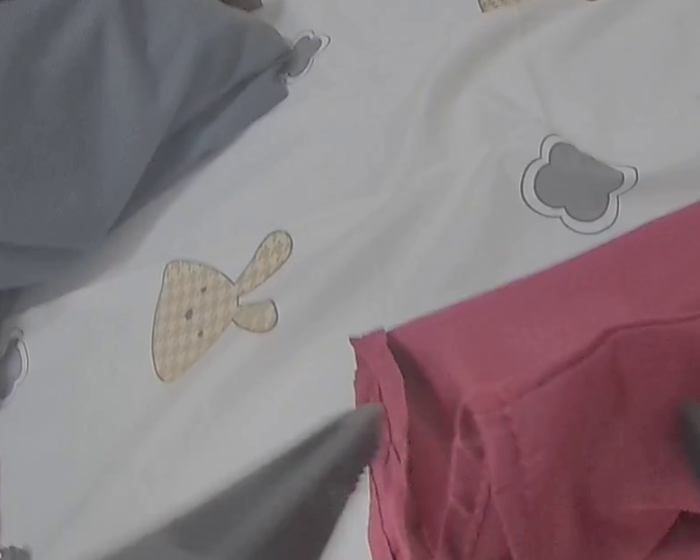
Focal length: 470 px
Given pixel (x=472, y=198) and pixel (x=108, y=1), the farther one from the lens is pixel (x=108, y=1).
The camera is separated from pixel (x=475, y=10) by twenty-six centimetres.
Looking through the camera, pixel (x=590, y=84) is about nineteen centimetres away.
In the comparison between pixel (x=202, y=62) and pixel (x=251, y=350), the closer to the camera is pixel (x=251, y=350).
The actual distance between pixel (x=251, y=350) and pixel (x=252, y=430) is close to three centimetres.
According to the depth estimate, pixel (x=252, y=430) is nineteen centimetres from the camera.
